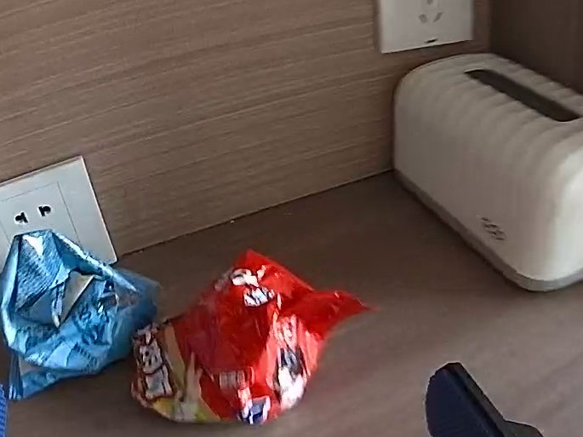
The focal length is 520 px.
Q1. Would shoving the blue snack wrapper at (x=69, y=312) leftward bring it closer to the middle of the picture?
a) no b) yes
A1. a) no

Q2. Rotate the picture so its left edge becomes the top. Is the red snack wrapper at (x=235, y=346) now below or above the blue snack wrapper at (x=69, y=312)?
a) below b) above
A2. a) below

Q3. If you faced the camera, which of your ears, right or left, would be nearer to the cream ribbed tissue box at (x=516, y=184)?
a) right b) left
A3. b) left

